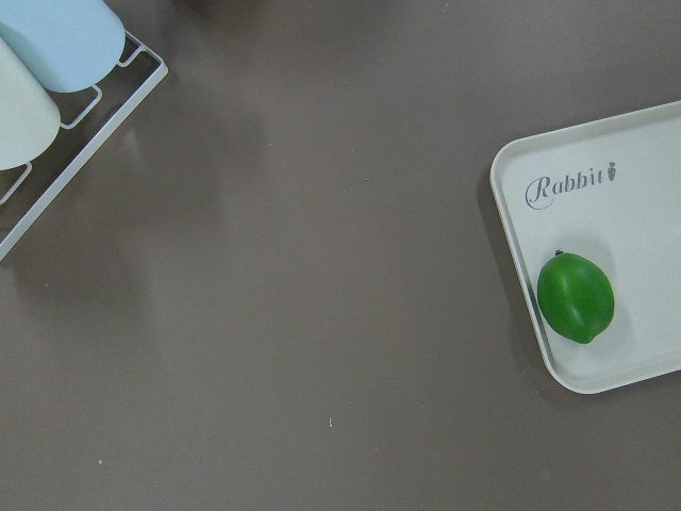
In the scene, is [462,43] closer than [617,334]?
No

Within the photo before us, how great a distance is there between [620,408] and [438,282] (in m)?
0.182

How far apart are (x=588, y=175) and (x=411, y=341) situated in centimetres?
21.6

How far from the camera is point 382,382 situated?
0.411 meters

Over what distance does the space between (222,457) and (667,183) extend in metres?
0.450

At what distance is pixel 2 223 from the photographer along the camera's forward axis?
1.388 feet

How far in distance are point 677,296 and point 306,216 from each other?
0.325 metres

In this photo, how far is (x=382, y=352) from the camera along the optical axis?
41.4 cm

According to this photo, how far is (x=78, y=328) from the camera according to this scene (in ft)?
1.359

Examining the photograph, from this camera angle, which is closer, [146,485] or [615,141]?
[146,485]

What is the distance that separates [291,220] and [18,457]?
294mm

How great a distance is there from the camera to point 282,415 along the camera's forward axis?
40.6 cm

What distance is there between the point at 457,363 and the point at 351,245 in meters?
0.133

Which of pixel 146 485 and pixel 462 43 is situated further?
pixel 462 43

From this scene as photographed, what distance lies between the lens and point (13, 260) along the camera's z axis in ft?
1.384

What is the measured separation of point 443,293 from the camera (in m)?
0.422

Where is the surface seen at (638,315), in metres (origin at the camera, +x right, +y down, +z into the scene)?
(0.254, 0.049, 0.419)

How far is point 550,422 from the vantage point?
40.7 centimetres

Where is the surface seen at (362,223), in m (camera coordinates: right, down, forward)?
(0.019, -0.030, 0.430)

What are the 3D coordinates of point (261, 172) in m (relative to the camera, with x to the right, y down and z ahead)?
(-0.070, -0.075, 0.435)

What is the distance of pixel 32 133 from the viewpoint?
1.109 ft
